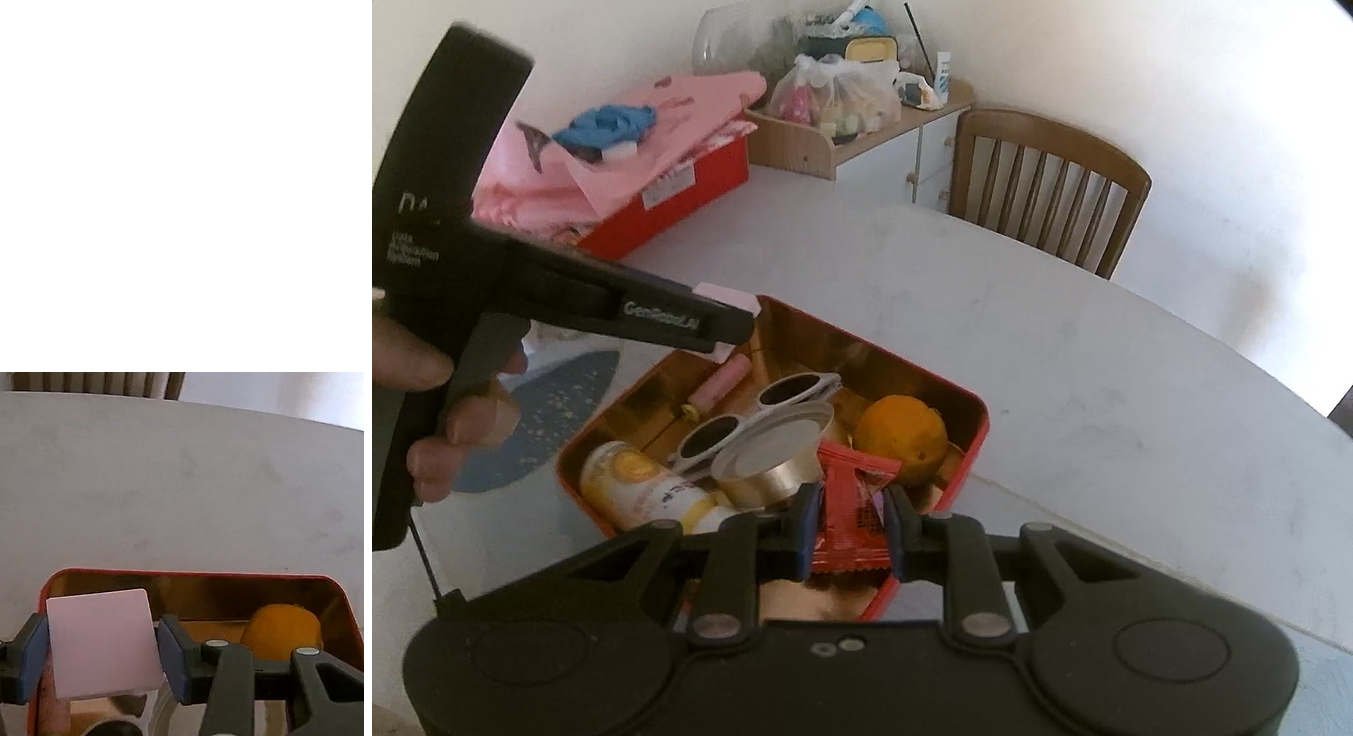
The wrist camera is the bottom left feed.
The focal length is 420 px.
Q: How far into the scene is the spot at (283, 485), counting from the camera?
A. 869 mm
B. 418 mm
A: B. 418 mm
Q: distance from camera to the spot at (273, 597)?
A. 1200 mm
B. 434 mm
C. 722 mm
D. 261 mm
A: D. 261 mm
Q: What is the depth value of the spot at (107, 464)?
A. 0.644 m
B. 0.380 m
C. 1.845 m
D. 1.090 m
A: B. 0.380 m
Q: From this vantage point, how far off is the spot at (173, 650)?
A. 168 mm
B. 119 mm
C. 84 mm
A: B. 119 mm
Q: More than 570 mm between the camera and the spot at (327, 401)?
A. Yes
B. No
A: A. Yes
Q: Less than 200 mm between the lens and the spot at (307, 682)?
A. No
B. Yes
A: B. Yes
